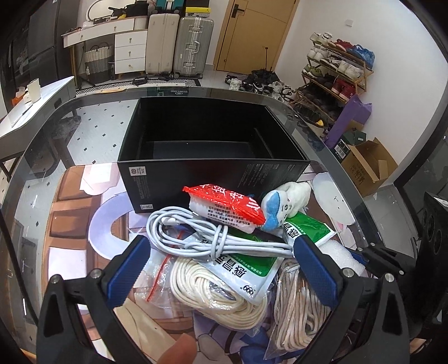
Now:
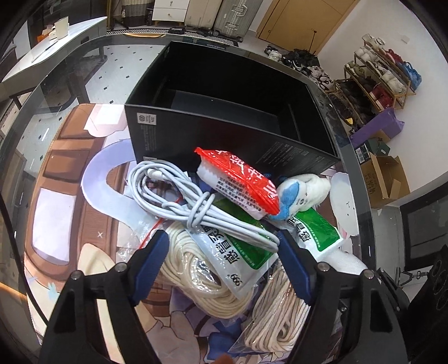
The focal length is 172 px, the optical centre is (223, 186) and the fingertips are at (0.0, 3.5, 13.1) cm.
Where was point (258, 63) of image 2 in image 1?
[220, 100]
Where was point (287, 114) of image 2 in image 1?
[256, 137]
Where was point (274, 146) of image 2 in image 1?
[247, 168]
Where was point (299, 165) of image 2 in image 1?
[275, 178]
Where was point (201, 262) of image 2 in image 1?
[212, 283]
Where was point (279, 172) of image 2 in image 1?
[261, 189]
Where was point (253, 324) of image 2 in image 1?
[278, 327]
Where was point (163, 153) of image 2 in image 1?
[156, 198]
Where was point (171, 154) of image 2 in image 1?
[164, 197]
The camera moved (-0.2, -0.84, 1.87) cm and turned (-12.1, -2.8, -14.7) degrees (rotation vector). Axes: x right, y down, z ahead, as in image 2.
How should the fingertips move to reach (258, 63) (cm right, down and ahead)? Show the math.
In image 1: (220, 100)
Lens distortion: too large to triangulate
Depth by eye ≈ 15.1 cm
Right of the camera ≈ 3.9 cm
Down from the camera ≈ -13.5 cm
From the fingertips = (right, down, depth) - fingertips = (3.9, -13.5, 15.1) - (0.0, 3.5, 13.1) = (3.9, -17.0, 2.0) cm
Between the fingers? no
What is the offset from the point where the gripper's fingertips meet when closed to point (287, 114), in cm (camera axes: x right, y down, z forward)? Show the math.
In image 1: (256, 137)
Lens distortion: too large to triangulate
Depth by eye ≈ 21.1 cm
Right of the camera ≈ 8.8 cm
Down from the camera ≈ -10.0 cm
From the fingertips = (right, down, depth) - fingertips = (8.8, -10.0, 21.1) - (0.0, 3.5, 13.1) = (8.8, -13.5, 8.0) cm
Between the fingers? no
